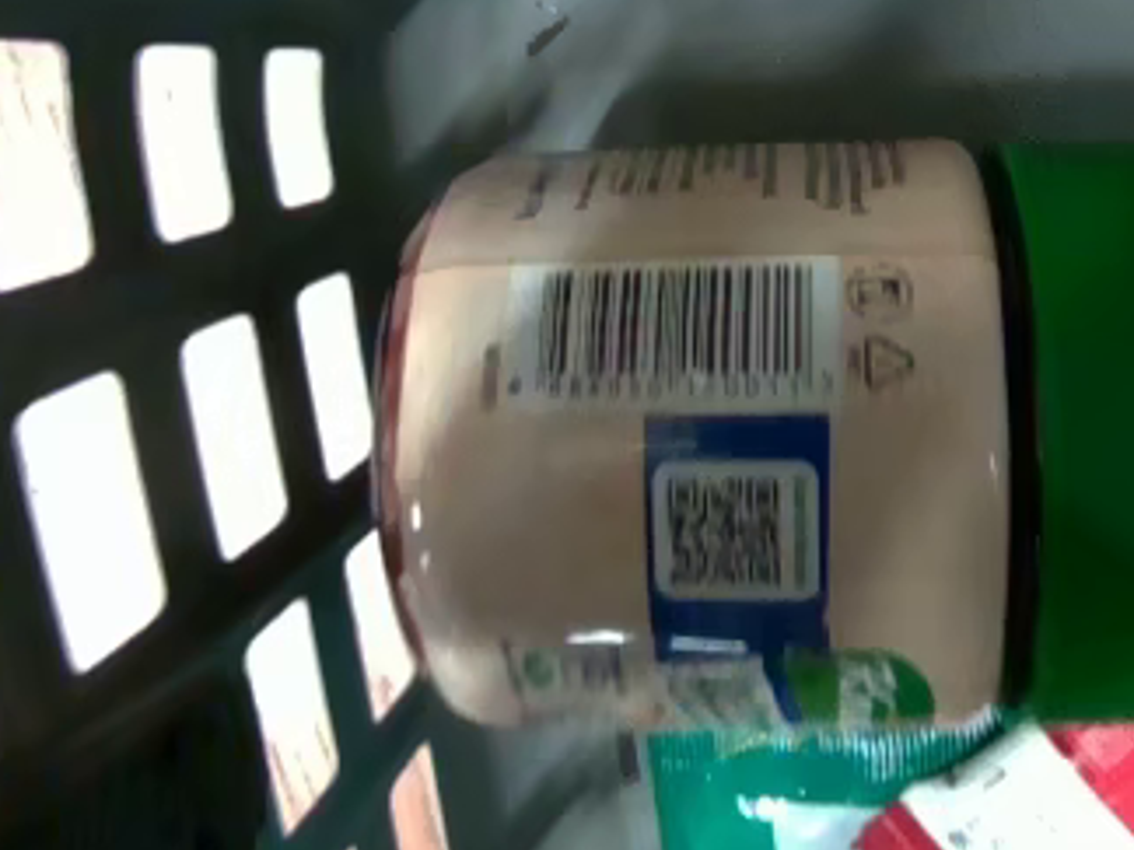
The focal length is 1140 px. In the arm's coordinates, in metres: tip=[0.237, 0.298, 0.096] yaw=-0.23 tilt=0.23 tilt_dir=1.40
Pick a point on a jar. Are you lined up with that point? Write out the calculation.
Jar: pixel (827, 452)
Spot straight below the gripper: (731, 657)
Gap right in the image ≈ 0.009 m
Gap up in the image ≈ 0.020 m
Image right, in the arm's axes = (cos(yaw), sin(yaw)) = (cos(-0.23), sin(-0.23)) = (0.974, -0.228)
Image up, in the arm's axes = (-sin(yaw), cos(yaw)) = (0.228, 0.974)
Move = gap right × image right + gap up × image up = 0.009 × (0.974, -0.228) + 0.020 × (0.228, 0.974) = (0.013, 0.017) m
New position = tip + move = (0.237, 0.298) + (0.013, 0.017) = (0.250, 0.315) m
Length of the move = √(0.013² + 0.017²) = 0.021 m
Lined up (within 0.02 m)? 0.021 ≥ 0.02, so no
